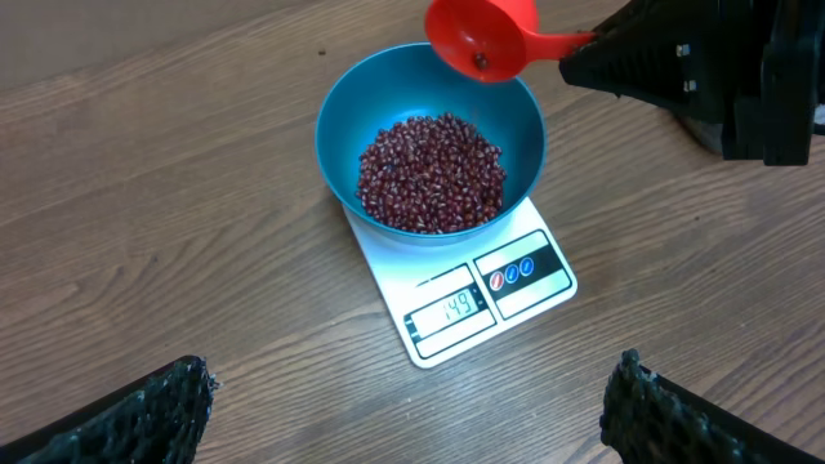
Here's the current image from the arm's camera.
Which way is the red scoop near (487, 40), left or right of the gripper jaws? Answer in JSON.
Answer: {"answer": "right"}
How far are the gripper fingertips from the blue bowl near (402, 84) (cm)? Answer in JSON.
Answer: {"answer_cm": 30.9}
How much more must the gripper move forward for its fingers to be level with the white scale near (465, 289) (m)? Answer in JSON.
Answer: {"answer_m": 0.218}
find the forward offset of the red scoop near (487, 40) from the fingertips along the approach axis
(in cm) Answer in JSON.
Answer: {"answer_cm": 19.4}
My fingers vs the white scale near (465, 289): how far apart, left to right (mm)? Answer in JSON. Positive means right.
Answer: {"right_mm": 42}
